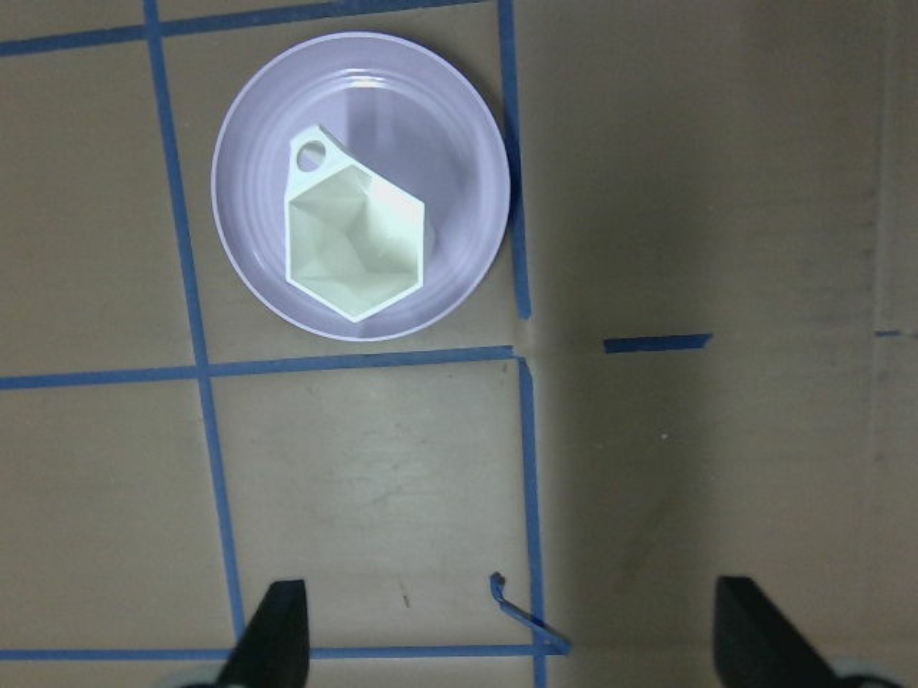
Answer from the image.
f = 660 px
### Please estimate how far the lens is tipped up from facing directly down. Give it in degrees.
13 deg.

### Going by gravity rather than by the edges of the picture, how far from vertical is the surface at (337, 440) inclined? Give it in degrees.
90 deg.

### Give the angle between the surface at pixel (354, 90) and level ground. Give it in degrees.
10 deg.

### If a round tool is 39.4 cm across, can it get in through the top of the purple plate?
No.

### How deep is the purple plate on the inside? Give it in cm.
2.1 cm.

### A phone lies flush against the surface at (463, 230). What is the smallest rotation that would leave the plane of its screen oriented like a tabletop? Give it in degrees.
18 deg.

